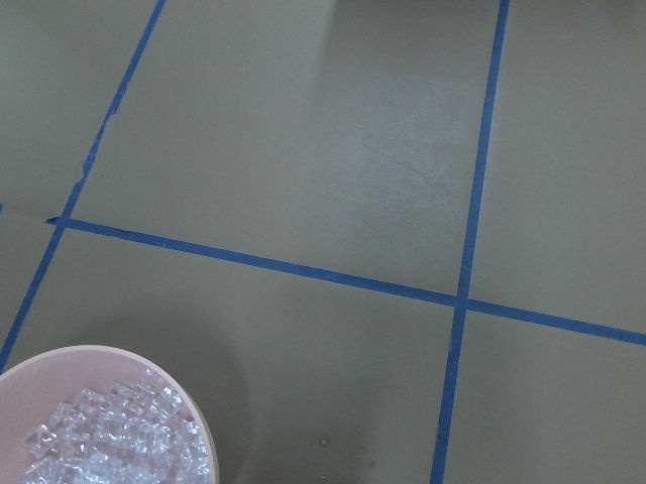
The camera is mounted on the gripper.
[request] I need the actual distance from the spot at pixel <339, 215> to the spot at pixel <159, 309>, not the on-screen one.
[reply] approximately 7.7 in
[request] Measure the straight-line distance from the spot at pixel <345, 261> to the spot at pixel <188, 43>.
[reply] approximately 12.8 in
[request] Which is closer to where the photo was taken from, the spot at pixel <345, 261> or the spot at pixel <146, 115>?
[reply] the spot at pixel <345, 261>
[request] Can you tell how far the spot at pixel <614, 412> is from the camera?
[reply] approximately 15.4 in
[request] What is the distance between the camera and the spot at pixel <159, 309>?
[reply] approximately 17.4 in
